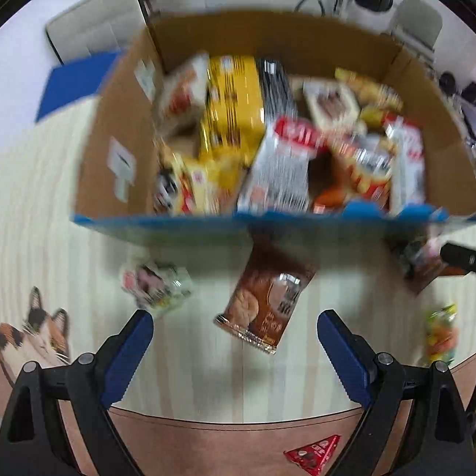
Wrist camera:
- How long is the brown cookie pack, as best you can tell? I need it in m.
- about 0.10 m
- How much jaw opening does the brown cookie pack require? I need it in m.
- about 0.06 m
- The cardboard box or the small pale packet, farther from camera?
- the small pale packet
